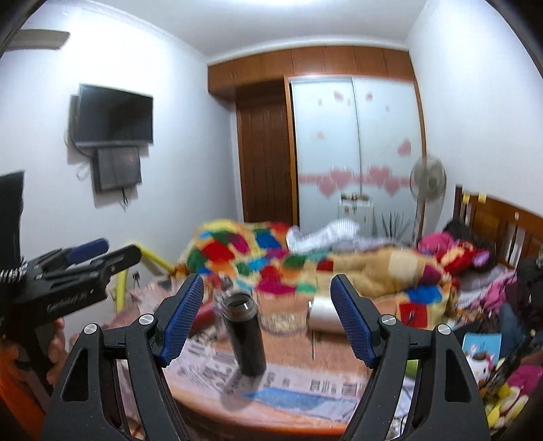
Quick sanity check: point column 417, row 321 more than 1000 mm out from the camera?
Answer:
No
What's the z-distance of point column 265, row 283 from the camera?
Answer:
857 mm
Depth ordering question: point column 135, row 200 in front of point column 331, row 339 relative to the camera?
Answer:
No
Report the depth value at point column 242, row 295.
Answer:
348 mm
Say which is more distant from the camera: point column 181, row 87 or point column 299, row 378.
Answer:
Point column 181, row 87
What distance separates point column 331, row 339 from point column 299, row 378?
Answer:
137 mm
